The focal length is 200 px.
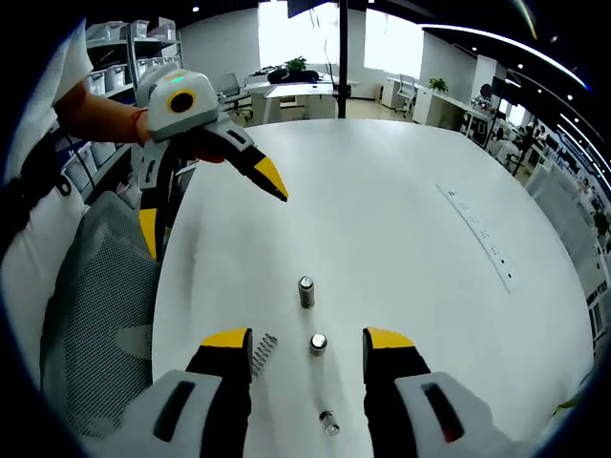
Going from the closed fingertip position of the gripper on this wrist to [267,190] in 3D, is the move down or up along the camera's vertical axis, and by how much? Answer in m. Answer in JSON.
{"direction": "up", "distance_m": 0.110}

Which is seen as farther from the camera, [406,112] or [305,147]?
[406,112]

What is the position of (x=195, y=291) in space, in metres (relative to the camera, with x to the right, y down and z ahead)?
(-0.157, 0.075, 0.240)

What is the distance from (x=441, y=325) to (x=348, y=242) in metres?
0.18

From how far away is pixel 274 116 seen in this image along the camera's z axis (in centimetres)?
227.7

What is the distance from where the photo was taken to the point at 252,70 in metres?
2.94

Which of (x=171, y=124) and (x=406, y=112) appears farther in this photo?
(x=406, y=112)

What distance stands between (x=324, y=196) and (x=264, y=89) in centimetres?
182.4

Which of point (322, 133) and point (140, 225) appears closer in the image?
point (140, 225)

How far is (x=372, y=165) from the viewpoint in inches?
17.12

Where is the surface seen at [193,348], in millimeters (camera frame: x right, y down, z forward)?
(-141, 137, 190)

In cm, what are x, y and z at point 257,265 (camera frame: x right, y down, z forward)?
(-7.1, 3.9, 26.9)

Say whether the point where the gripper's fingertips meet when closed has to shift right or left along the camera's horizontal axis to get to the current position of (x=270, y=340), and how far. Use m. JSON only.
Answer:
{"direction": "left", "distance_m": 0.047}

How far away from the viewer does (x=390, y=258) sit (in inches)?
10.75

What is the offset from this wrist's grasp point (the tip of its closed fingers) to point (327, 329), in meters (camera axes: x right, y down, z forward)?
(0.018, 0.044, 0.088)

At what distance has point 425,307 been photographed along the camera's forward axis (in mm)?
222

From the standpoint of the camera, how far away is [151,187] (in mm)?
144

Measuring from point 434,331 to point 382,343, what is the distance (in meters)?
0.18

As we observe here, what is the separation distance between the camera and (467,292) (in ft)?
0.75

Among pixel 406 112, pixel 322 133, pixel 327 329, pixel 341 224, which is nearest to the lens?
pixel 327 329

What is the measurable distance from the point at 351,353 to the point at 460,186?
18.75 inches

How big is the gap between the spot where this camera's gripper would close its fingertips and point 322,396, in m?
0.11

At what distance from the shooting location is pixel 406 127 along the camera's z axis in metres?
0.65

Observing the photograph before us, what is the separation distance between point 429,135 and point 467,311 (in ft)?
2.33

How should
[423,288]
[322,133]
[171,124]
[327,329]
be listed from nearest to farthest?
[171,124] < [327,329] < [423,288] < [322,133]

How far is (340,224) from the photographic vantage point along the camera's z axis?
31.5 centimetres

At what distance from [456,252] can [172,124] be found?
0.43 meters
